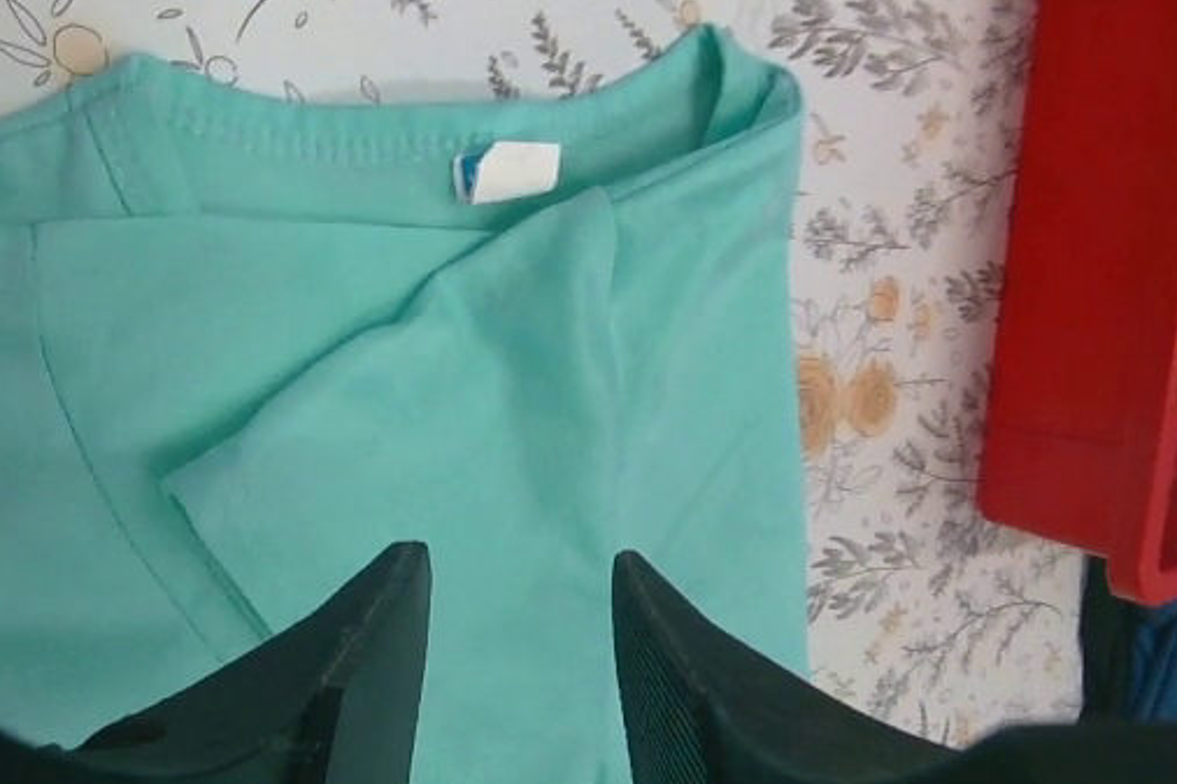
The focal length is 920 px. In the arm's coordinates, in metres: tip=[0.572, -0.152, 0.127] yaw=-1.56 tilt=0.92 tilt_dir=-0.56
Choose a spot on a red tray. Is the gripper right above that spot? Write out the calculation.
Red tray: at (1101, 459)
Spot straight below the gripper: (294, 480)
Error right in the image ≈ 0.302 m
Error up in the image ≈ -0.011 m, after correcting for the viewing angle (in raw pixels, the point is above the landing spot)
Image right, in the arm's axes = (cos(yaw), sin(yaw)) = (cos(-1.56), sin(-1.56)) = (0.011, -1.000)
Image up, in the arm's axes = (-sin(yaw), cos(yaw)) = (1.000, 0.011)
Move = error right × image right + error up × image up = 0.302 × (0.011, -1.000) + (-0.011) × (1.000, 0.011) = (-0.008, -0.302) m
Target = tip + move = (0.572, -0.152) + (-0.008, -0.302) = (0.564, -0.454) m
Length of the move = √((-0.008)² + (-0.302)²) = 0.302 m
Lined up (within 0.02 m)? 0.302 ≥ 0.02, so no
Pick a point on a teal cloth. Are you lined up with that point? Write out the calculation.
Teal cloth: at (170, 343)
Spot straight below the gripper: (294, 480)
Error right in the image ≈ -0.028 m
Error up in the image ≈ 0.035 m
Image right, in the arm's axes = (cos(yaw), sin(yaw)) = (cos(-1.56), sin(-1.56)) = (0.011, -1.000)
Image up, in the arm's axes = (-sin(yaw), cos(yaw)) = (1.000, 0.011)
Move = error right × image right + error up × image up = -0.028 × (0.011, -1.000) + 0.035 × (1.000, 0.011) = (0.035, 0.028) m
Target = tip + move = (0.572, -0.152) + (0.035, 0.028) = (0.607, -0.124) m
Length of the move = √(0.035² + 0.028²) = 0.045 m
Lined up (within 0.02 m)? 0.045 ≥ 0.02, so no
